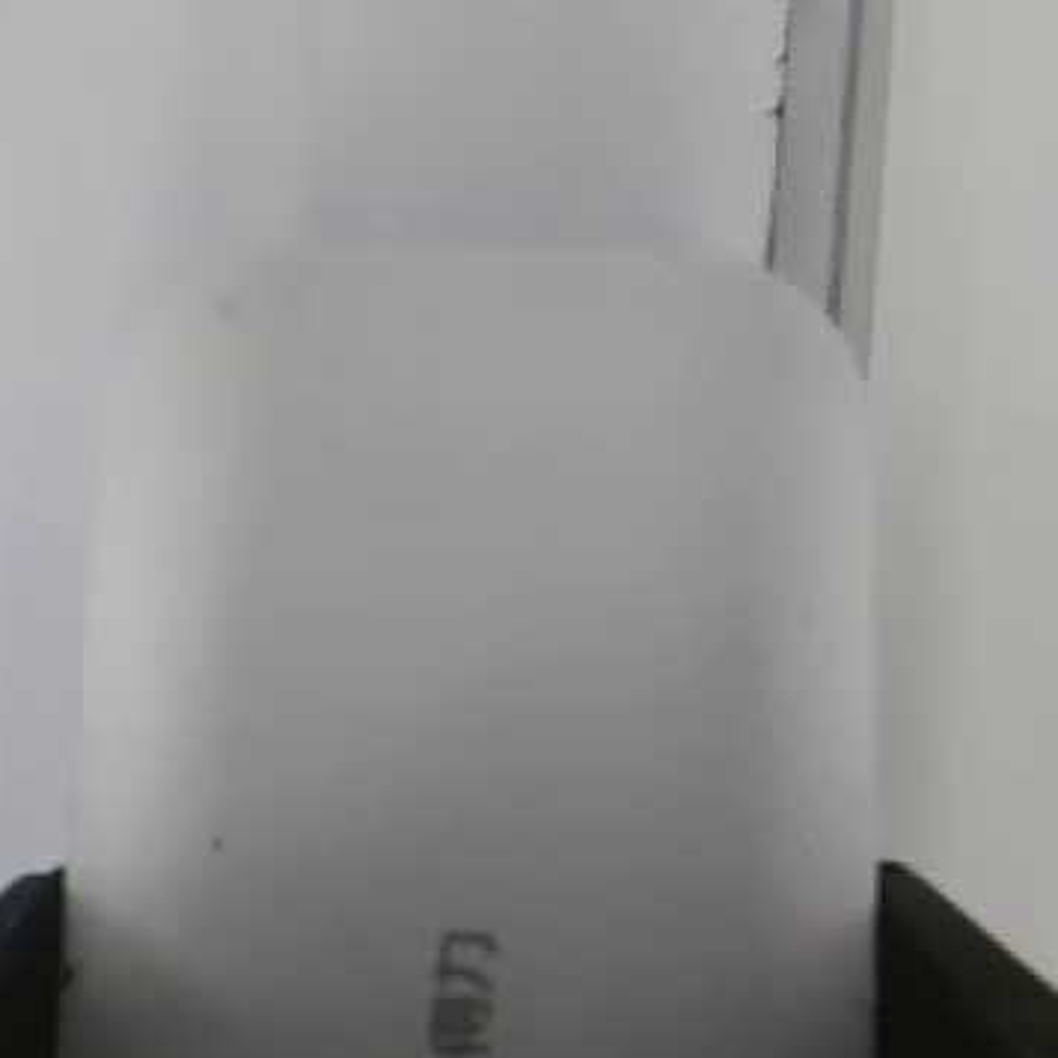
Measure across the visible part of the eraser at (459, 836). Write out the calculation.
Actual size ≈ 5.8 cm
Edges: (83, 833), (868, 841)
Size in the image = √((868 − 83)² + (841 − 833)²) = 785 px
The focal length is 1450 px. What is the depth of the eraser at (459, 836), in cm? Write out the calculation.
Depth = focal length × actual size ÷ size in the image = 1450 × 5.8 ÷ 785 = 10.7 cm
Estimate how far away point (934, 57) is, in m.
0.269
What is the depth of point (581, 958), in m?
0.104
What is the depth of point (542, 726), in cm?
10.6
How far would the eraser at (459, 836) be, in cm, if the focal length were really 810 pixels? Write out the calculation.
Depth = focal length × actual size ÷ size in the image = 810 × 5.8 ÷ 785 = 6.0 cm
